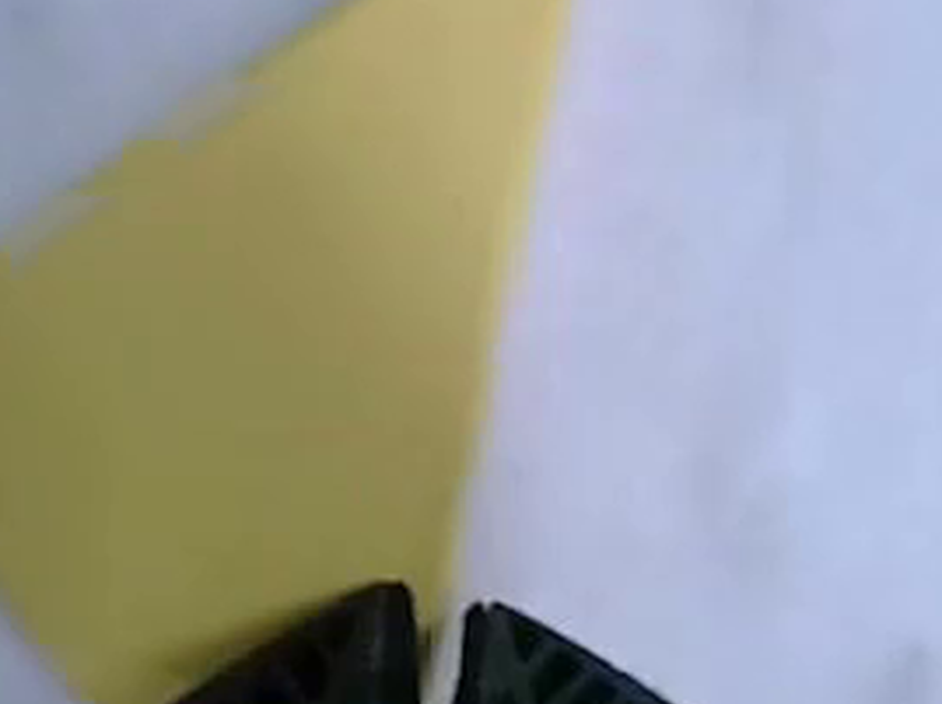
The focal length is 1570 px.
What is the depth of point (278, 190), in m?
0.121
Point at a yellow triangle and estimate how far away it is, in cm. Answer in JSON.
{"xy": [183, 411], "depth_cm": 12.7}
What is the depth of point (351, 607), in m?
0.124
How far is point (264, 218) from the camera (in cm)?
12.2
